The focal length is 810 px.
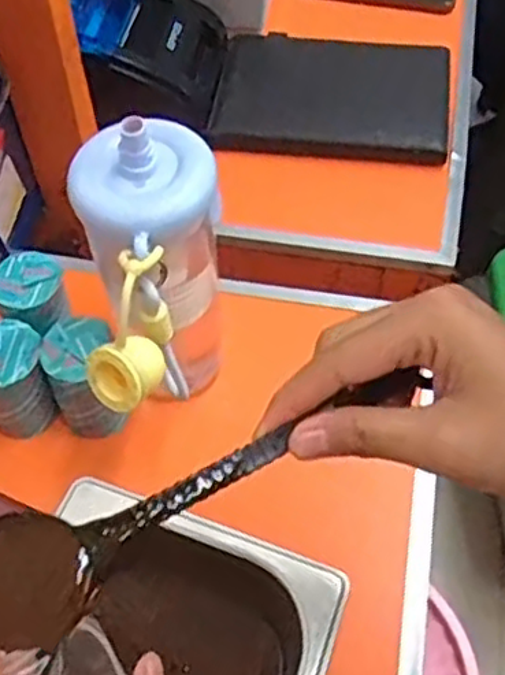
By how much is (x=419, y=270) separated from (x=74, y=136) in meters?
0.30

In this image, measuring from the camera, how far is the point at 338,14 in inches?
33.24

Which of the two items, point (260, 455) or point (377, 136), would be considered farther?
point (377, 136)

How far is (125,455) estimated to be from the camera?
1.943ft

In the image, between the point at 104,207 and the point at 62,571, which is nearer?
the point at 62,571

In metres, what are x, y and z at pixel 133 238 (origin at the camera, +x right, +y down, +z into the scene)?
(-0.063, -0.052, 0.426)

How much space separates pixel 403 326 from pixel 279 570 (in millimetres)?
200

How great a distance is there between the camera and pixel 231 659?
0.65 meters

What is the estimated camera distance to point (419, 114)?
71.7 cm

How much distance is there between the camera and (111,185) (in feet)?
1.41

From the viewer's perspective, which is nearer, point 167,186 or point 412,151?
point 167,186

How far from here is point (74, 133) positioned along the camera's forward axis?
60.5 centimetres

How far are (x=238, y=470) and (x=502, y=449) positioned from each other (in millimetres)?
87

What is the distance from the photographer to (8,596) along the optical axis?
0.843 ft

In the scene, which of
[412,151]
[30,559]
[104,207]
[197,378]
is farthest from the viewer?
[412,151]

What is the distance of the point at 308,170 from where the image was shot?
72.8 centimetres

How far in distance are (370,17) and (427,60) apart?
14.5 centimetres

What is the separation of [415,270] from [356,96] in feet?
0.58

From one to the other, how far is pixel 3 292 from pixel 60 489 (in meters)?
0.14

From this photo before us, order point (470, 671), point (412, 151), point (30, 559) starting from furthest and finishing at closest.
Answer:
point (470, 671), point (412, 151), point (30, 559)

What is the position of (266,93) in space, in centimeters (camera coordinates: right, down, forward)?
(1.3, -22.6, 75.0)

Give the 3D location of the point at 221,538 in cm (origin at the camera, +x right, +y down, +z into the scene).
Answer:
(-1.7, 10.7, 43.8)

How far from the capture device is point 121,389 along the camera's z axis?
0.45m
